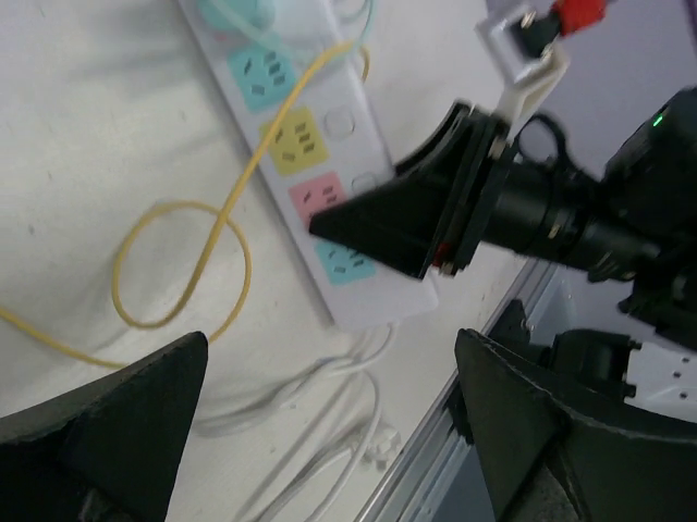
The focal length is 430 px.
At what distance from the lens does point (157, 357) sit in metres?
0.113

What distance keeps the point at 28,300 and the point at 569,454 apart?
23.0 cm

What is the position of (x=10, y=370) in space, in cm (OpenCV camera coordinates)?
(-15.9, 4.9, 19.3)

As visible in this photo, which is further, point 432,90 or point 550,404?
point 432,90

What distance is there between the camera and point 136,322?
9.12 inches

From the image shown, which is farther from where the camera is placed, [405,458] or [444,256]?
[405,458]

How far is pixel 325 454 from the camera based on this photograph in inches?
13.13

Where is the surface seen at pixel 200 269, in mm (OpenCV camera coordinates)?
(-87, 3, 238)

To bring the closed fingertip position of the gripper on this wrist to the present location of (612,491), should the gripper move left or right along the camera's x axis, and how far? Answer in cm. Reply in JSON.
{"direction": "right", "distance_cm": 4.6}

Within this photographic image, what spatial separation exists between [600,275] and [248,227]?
231mm

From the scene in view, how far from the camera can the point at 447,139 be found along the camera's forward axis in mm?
240

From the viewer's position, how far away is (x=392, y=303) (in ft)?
1.010

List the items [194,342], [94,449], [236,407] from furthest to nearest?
[236,407] > [194,342] > [94,449]

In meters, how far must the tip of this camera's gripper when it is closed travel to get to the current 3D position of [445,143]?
0.142

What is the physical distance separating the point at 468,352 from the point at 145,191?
19.9cm

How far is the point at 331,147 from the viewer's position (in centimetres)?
26.1

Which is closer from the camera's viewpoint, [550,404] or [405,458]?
[550,404]

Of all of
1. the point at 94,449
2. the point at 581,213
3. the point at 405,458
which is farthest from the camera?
the point at 405,458

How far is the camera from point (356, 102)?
247mm

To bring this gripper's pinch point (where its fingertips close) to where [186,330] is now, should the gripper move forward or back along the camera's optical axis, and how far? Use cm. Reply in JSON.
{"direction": "forward", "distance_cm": 10.5}

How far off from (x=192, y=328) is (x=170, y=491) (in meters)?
0.150

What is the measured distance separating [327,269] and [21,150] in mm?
182

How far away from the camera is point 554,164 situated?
264 millimetres

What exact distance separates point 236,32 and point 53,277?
0.162 m

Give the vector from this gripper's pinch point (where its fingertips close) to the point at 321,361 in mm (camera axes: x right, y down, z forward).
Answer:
(-18, 51, 183)

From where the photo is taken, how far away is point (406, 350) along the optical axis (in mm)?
409

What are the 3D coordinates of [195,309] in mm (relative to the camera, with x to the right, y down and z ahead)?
(-97, 27, 257)
